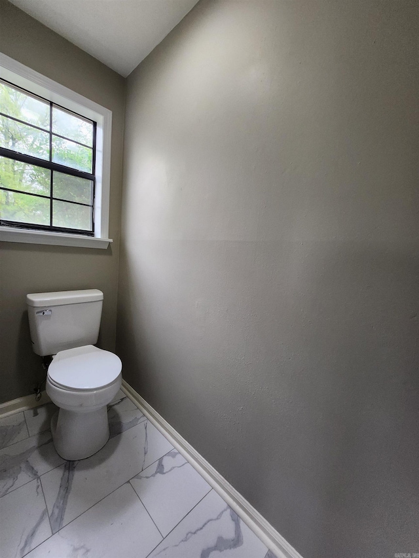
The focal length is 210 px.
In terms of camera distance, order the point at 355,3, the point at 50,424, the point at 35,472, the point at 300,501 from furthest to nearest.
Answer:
the point at 50,424 > the point at 35,472 > the point at 300,501 > the point at 355,3

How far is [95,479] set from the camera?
40.4 inches

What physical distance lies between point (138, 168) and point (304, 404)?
1684mm

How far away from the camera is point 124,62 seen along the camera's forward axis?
1.48 m

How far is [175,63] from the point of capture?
121cm

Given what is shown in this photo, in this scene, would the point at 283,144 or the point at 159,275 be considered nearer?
the point at 283,144

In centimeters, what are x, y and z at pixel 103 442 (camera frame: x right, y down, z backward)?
(-61, 93, -119)

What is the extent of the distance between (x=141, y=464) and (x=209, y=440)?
0.40m

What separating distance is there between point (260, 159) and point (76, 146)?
57.7 inches

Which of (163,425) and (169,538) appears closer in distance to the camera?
(169,538)

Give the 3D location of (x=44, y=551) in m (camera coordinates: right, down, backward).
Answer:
(-0.61, 1.00, -0.77)

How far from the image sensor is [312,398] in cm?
75

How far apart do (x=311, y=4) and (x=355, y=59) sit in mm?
299

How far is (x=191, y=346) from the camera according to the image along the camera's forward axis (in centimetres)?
115

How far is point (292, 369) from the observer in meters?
0.79

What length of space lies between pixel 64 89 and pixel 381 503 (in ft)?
8.22

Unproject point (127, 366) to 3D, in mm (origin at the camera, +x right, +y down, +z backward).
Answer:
(-663, 703, -1689)

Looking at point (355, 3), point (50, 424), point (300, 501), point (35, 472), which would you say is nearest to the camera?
point (355, 3)

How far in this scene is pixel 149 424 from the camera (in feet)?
4.55

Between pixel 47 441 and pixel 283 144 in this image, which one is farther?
pixel 47 441

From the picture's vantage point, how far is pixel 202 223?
3.52 feet

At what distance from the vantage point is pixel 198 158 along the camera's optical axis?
1087mm

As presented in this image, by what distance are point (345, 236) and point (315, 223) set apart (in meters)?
0.10
